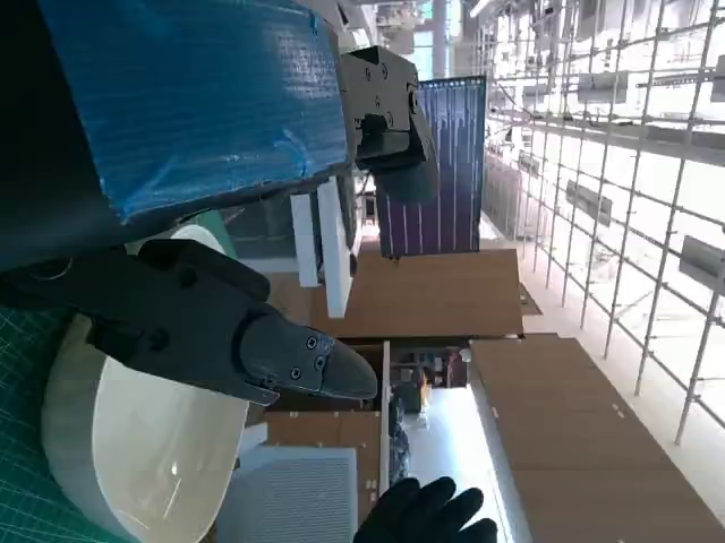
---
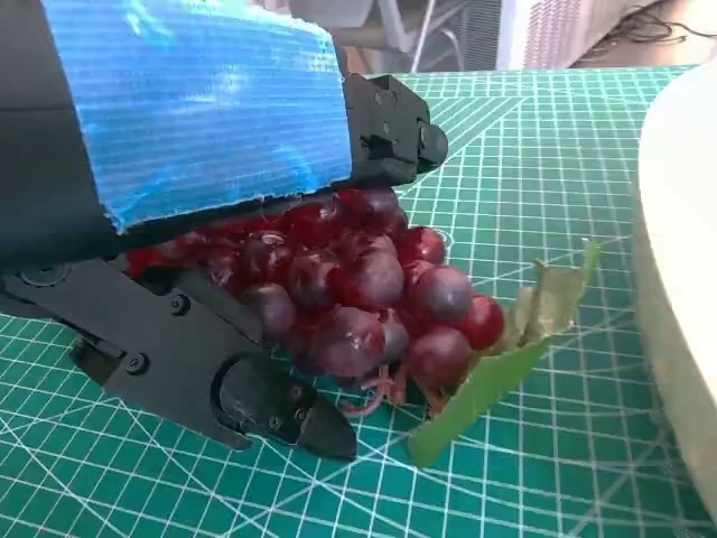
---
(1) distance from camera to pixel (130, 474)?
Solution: Around 129 mm.
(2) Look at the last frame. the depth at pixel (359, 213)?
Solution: Around 133 mm.
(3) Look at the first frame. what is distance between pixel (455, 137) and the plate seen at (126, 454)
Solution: Around 1388 mm.
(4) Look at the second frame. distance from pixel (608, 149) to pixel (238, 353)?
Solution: Around 222 mm.
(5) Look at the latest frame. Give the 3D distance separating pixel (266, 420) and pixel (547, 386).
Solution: Around 88 mm.
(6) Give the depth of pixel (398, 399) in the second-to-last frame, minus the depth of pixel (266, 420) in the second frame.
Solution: 3285 mm.
